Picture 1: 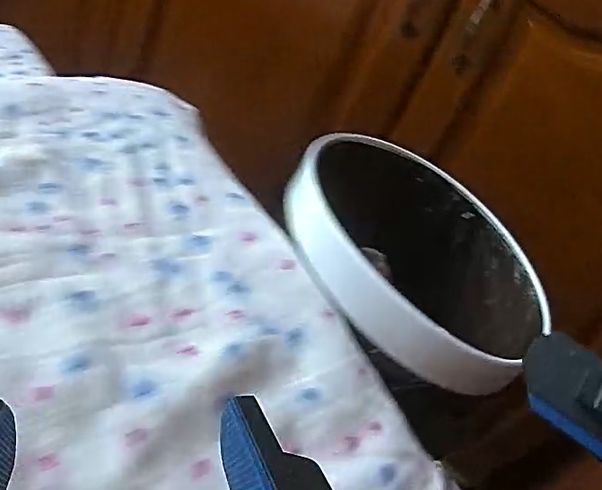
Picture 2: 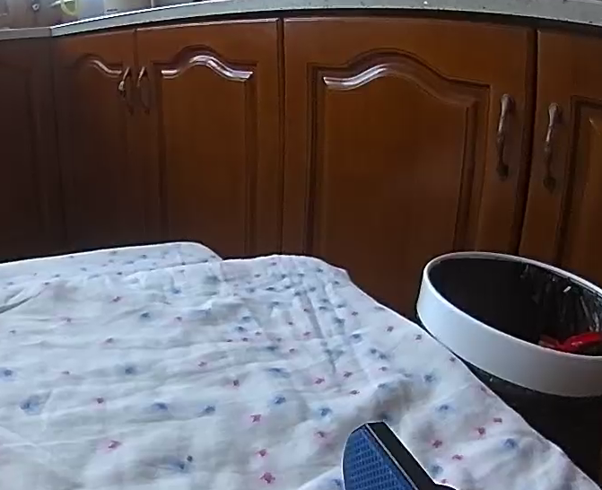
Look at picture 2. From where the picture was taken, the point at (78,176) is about 151.8 cm away.
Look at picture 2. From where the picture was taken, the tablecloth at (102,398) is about 30.7 cm away.
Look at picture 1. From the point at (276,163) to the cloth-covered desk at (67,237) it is 54.5 cm.
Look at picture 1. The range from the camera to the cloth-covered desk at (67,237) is 24.8 cm.
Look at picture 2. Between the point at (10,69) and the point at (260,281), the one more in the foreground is the point at (260,281).
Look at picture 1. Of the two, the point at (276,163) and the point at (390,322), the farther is the point at (276,163).
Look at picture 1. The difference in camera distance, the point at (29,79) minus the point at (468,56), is -26.7 cm.
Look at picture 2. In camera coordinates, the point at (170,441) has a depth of 27.9 cm.
